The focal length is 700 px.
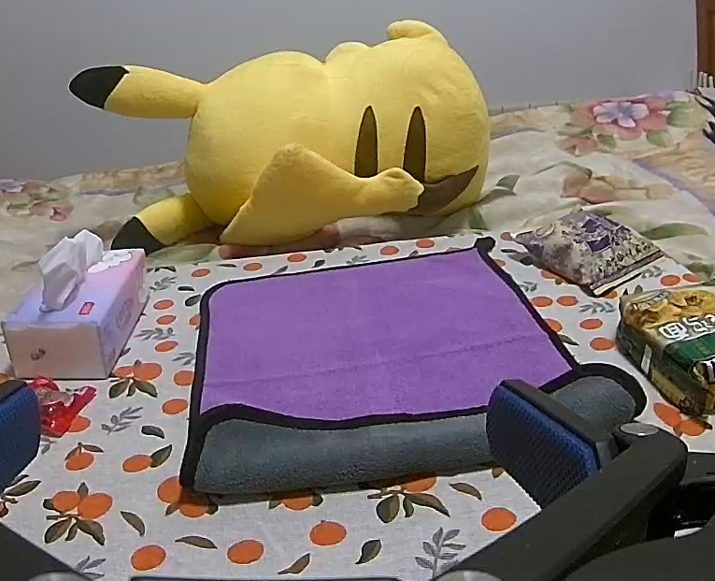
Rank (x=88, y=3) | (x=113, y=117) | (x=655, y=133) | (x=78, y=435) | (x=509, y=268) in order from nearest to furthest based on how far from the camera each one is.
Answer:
1. (x=78, y=435)
2. (x=509, y=268)
3. (x=655, y=133)
4. (x=88, y=3)
5. (x=113, y=117)

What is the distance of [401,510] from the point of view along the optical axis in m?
0.412

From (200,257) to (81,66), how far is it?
1241mm

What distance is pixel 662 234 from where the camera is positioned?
0.779m

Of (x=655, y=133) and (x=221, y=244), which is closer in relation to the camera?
(x=221, y=244)

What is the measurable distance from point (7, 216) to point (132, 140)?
974mm

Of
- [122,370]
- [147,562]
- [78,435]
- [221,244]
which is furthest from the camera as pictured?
[221,244]

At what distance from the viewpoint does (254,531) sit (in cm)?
39.9

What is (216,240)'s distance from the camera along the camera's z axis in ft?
2.871

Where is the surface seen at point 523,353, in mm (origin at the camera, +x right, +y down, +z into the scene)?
(136, 52, 555)

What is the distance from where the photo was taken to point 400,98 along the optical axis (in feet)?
2.709

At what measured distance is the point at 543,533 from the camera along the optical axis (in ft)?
0.250

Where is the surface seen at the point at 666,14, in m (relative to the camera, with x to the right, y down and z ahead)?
(0.987, -0.819, 1.887)

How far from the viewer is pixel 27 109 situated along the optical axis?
1.792 m

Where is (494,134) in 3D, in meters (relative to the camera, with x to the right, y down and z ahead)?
(0.238, -0.261, 1.155)

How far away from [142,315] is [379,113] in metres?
0.377

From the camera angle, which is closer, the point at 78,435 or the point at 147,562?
the point at 147,562

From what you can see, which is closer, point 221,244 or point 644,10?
point 221,244

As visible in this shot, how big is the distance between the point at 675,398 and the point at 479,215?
46.3 centimetres

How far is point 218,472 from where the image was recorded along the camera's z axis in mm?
418

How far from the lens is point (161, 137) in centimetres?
188.4

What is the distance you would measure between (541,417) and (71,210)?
101.4 centimetres

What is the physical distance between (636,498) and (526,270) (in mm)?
634
